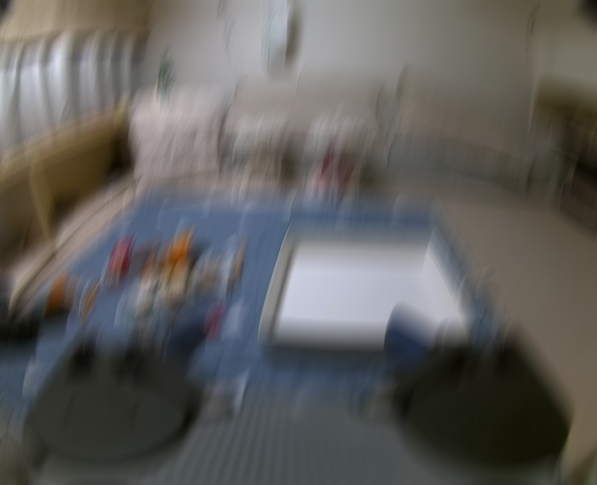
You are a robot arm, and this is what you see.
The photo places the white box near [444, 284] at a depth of 475 mm.
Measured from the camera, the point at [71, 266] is 512 mm away.
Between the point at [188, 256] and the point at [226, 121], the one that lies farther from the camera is the point at [226, 121].
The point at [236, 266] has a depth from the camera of 569 mm.
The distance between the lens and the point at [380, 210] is 789 mm.
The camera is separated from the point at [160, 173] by 869 mm.
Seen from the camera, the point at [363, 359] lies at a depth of 380 mm.
